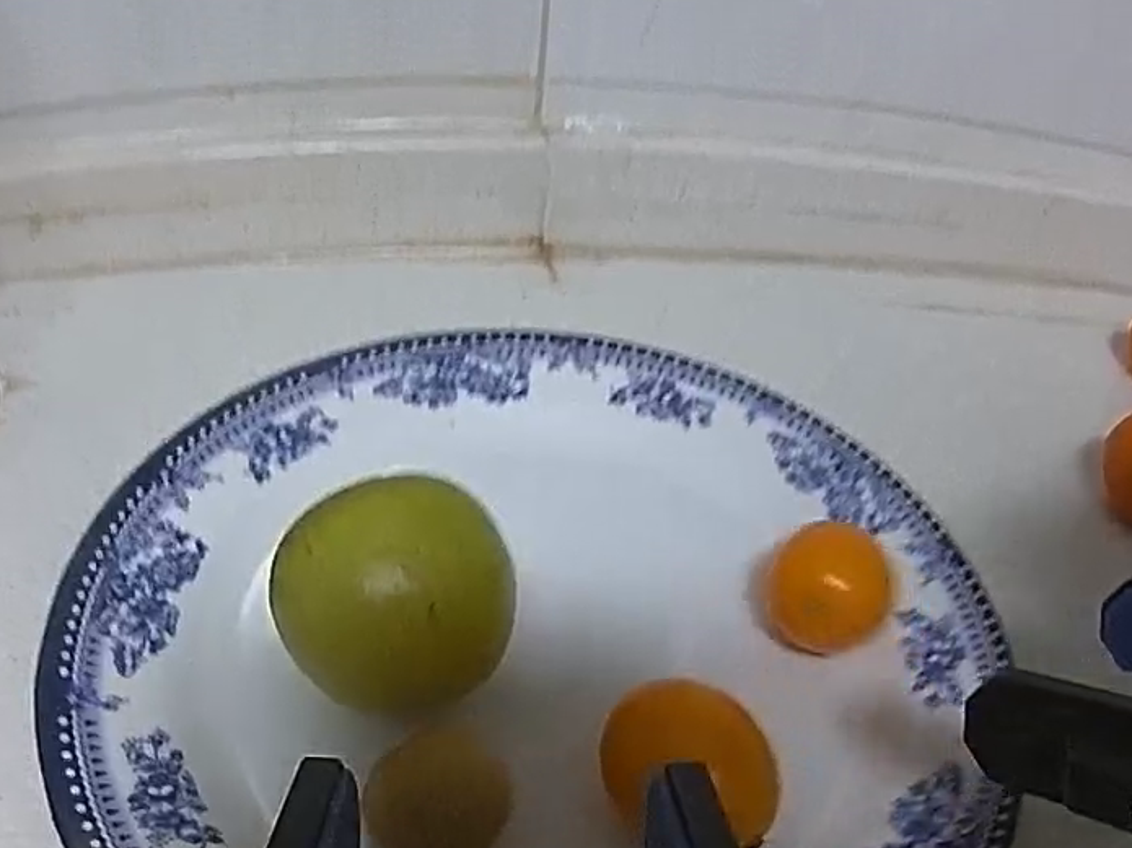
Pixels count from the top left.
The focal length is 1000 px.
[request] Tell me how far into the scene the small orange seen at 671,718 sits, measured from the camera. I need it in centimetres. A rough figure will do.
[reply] 18cm
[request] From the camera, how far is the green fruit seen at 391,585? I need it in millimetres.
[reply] 185mm
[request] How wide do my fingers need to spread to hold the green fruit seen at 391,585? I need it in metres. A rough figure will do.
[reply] 0.05m
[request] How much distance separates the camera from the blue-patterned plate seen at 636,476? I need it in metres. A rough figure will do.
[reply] 0.27m
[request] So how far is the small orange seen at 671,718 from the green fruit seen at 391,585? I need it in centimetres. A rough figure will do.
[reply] 6cm
